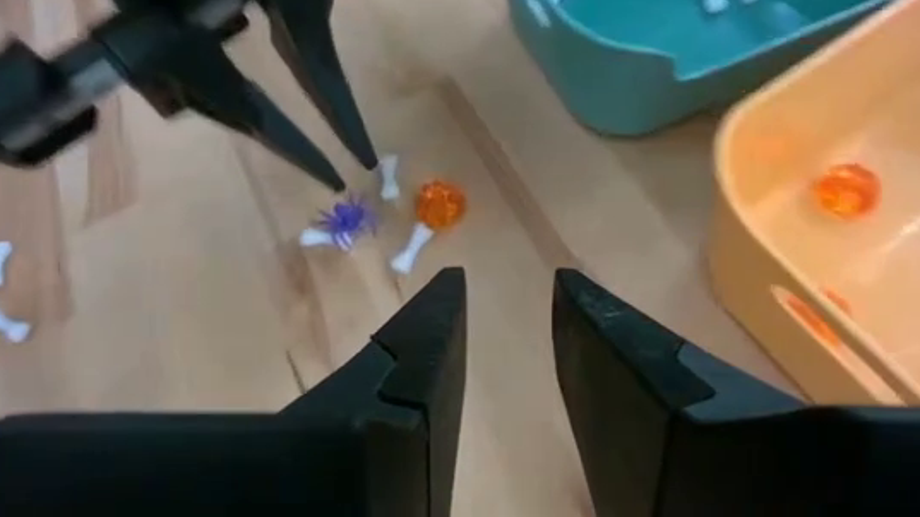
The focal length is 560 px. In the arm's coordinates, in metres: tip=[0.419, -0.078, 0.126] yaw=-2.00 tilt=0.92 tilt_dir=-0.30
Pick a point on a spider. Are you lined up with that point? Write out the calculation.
Spider: at (343, 221)
Spot straight below the gripper: (548, 420)
Offset right in the picture ≈ -0.090 m
Offset up in the picture ≈ 0.092 m
Picture right, in the arm's axes = (cos(yaw), sin(yaw)) = (cos(-2.00), sin(-2.00)) = (-0.416, -0.909)
Picture up, in the arm's axes = (-sin(yaw), cos(yaw)) = (0.909, -0.416)
Move = offset right * picture right + offset up * picture up = -0.090 * (-0.416, -0.909) + 0.092 * (0.909, -0.416) = (0.121, 0.044) m
Target = tip + move = (0.419, -0.078) + (0.121, 0.044) = (0.540, -0.034) m
Distance to move = sqrt(0.121^2 + 0.044^2) = 0.129 m
Lined up (within 0.02 m)? 0.129 >= 0.02, so no
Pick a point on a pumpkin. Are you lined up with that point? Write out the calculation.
Pumpkin: at (847, 190)
Spot straight below the gripper: (548, 420)
Offset right in the picture ≈ 0.133 m
Offset up in the picture ≈ 0.085 m
Picture right, in the arm's axes = (cos(yaw), sin(yaw)) = (cos(-2.00), sin(-2.00)) = (-0.416, -0.909)
Picture up, in the arm's axes = (-sin(yaw), cos(yaw)) = (0.909, -0.416)
Move = offset right * picture right + offset up * picture up = 0.133 * (-0.416, -0.909) + 0.085 * (0.909, -0.416) = (0.022, -0.156) m
Target = tip + move = (0.419, -0.078) + (0.022, -0.156) = (0.441, -0.234) m
Distance to move = sqrt(0.022^2 + (-0.156)^2) = 0.158 m
Lined up (within 0.02 m)? 0.158 >= 0.02, so no
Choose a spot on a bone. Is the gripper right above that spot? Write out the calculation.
Bone: at (412, 250)
Spot straight below the gripper: (548, 420)
Offset right in the picture ≈ -0.056 m
Offset up in the picture ≈ 0.074 m
Picture right, in the arm's axes = (cos(yaw), sin(yaw)) = (cos(-2.00), sin(-2.00)) = (-0.416, -0.909)
Picture up, in the arm's axes = (-sin(yaw), cos(yaw)) = (0.909, -0.416)
Move = offset right * picture right + offset up * picture up = -0.056 * (-0.416, -0.909) + 0.074 * (0.909, -0.416) = (0.091, 0.020) m
Target = tip + move = (0.419, -0.078) + (0.091, 0.020) = (0.510, -0.058) m
Distance to move = sqrt(0.091^2 + 0.020^2) = 0.093 m
Lined up (within 0.02 m)? 0.093 >= 0.02, so no
